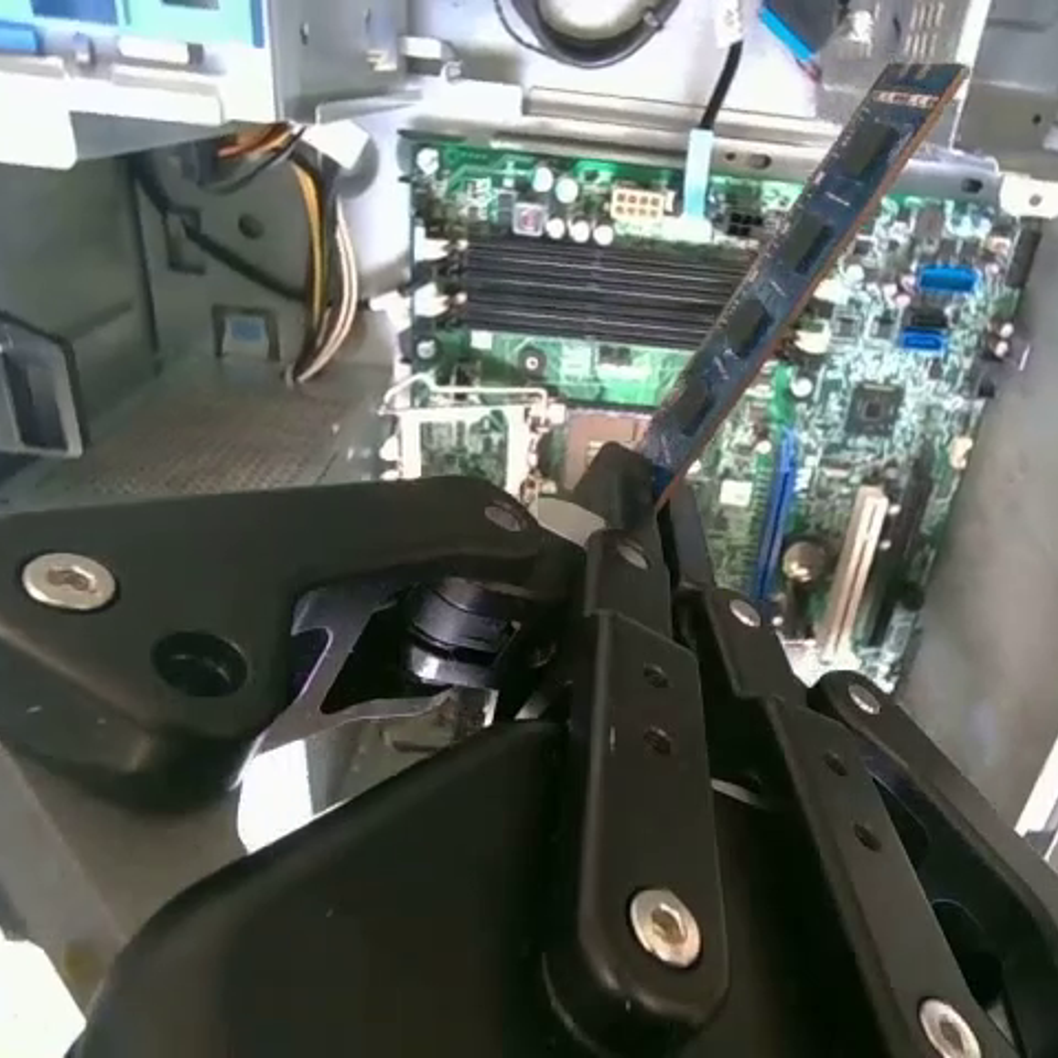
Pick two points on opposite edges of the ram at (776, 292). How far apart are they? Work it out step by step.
Actual size ≈ 7.6 cm
Endpoints: (658, 467), (932, 64)
Size in the image = √((932 − 658)² + (467 − 64)²) = 487 px
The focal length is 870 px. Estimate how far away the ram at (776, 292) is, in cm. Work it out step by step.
Distance from the camera = focal length × actual size / size in the image = 870 × 7.6 / 487 = 13.6 cm
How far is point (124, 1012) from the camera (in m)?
0.049
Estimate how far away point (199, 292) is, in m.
0.353
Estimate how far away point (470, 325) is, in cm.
34.6
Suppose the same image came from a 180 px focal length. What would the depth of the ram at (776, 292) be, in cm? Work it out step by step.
Distance from the camera = focal length × actual size / size in the image = 180 × 7.6 / 487 = 2.8 cm
